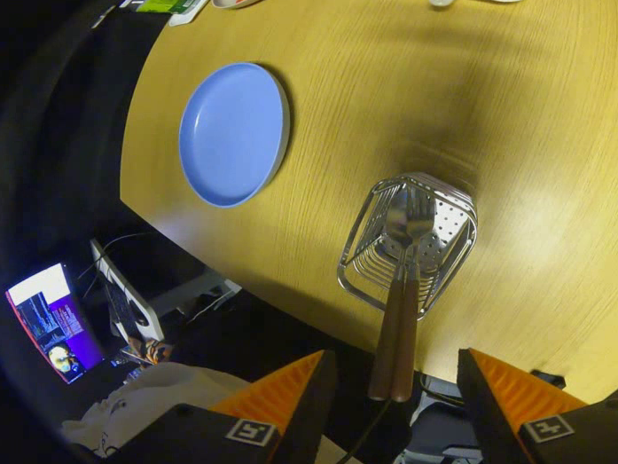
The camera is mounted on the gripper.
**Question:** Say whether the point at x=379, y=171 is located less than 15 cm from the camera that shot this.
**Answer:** no

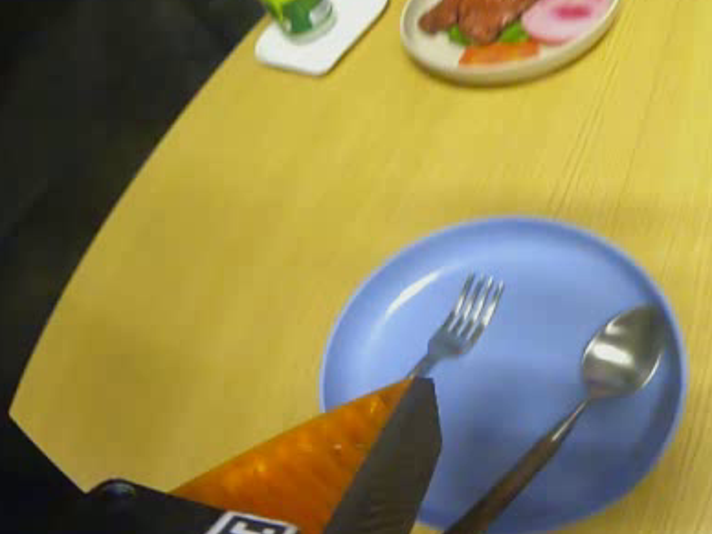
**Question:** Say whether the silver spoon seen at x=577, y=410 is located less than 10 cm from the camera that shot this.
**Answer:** no

